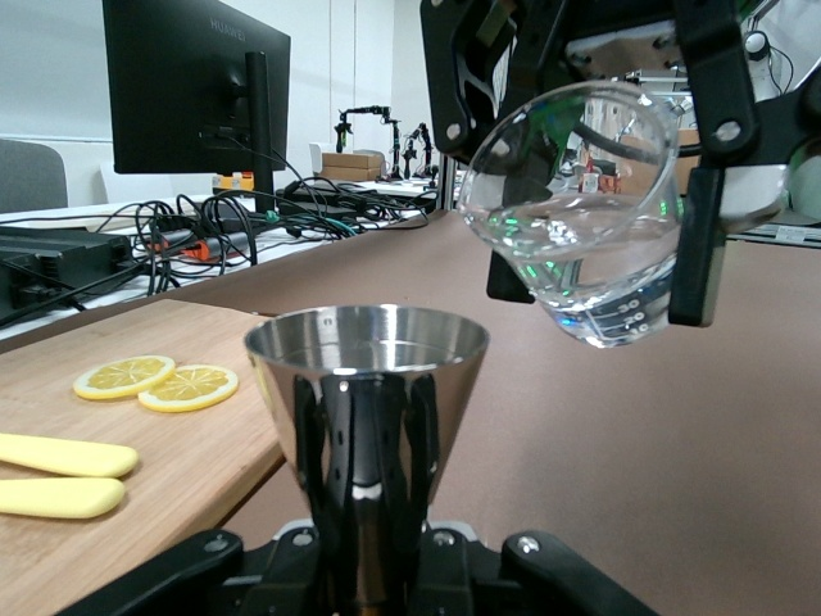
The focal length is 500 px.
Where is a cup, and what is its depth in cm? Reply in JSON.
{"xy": [577, 213], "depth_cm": 15.0}
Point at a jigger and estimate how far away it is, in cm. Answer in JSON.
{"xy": [366, 385], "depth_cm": 7.7}
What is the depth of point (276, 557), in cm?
10.9
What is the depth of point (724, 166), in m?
0.151
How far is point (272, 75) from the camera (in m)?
1.116
